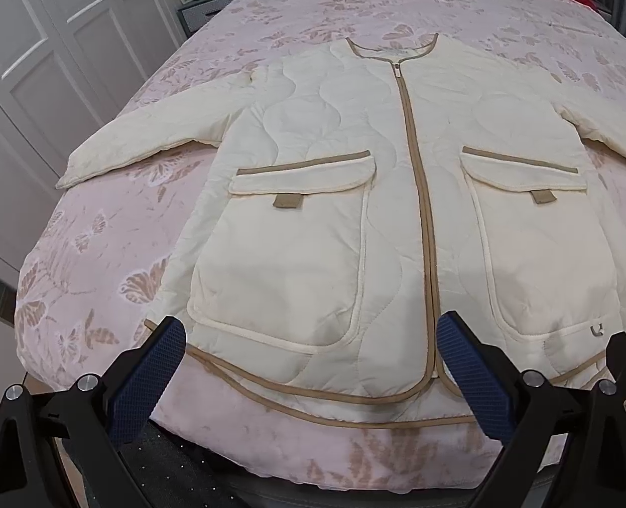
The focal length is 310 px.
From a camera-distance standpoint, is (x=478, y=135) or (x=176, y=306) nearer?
(x=176, y=306)

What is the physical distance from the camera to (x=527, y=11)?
23.10 inches

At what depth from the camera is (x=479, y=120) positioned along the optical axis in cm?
32.8

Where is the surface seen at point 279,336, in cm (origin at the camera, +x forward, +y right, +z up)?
(24.3, -2.6, -6.7)

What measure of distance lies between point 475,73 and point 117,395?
546 millimetres

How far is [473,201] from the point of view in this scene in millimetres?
273

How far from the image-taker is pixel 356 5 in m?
0.671

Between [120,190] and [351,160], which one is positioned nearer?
[351,160]

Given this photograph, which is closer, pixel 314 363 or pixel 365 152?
pixel 314 363

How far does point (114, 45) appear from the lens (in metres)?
0.966

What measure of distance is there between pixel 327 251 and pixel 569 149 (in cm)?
34.1

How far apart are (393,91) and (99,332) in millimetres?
502

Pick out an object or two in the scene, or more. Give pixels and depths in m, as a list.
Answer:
- bed (98, 250): 0.354 m
- cream quilted jacket (403, 211): 0.283 m

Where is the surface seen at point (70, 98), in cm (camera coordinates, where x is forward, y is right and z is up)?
(82.2, -97.4, 59.2)

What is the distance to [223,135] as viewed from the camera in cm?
40.3

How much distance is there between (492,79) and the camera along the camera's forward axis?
36.3 centimetres

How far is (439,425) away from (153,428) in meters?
0.253

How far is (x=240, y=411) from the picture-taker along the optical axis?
238 millimetres
